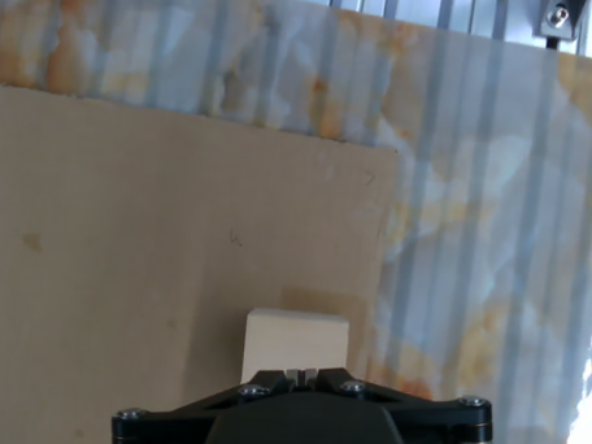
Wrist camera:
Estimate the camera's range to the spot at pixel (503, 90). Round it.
Roughly 0.43 metres
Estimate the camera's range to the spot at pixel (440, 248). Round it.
Roughly 0.42 metres
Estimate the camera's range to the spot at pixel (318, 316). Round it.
Roughly 0.37 metres
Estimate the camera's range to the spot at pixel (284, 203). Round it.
Roughly 0.41 metres
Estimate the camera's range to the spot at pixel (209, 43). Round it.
Roughly 0.43 metres
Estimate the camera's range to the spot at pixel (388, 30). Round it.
Roughly 0.43 metres
